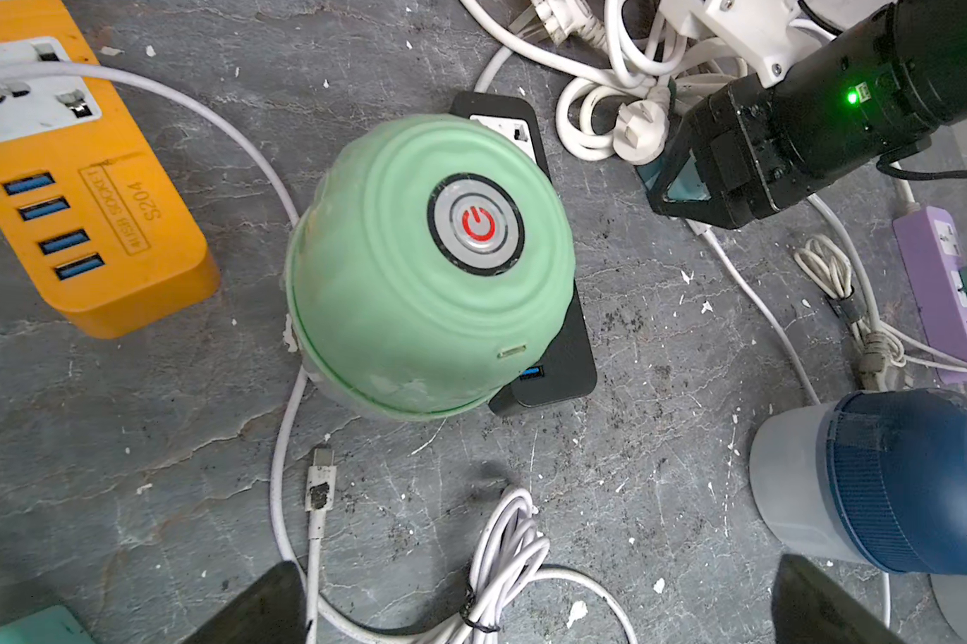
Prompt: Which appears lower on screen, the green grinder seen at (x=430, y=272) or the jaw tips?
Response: the jaw tips

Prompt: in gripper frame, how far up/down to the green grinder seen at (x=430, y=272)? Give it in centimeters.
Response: 4.3 cm up

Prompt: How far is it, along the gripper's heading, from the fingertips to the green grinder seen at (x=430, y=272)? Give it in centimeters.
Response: 5.5 cm

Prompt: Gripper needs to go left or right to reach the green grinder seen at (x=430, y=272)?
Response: left

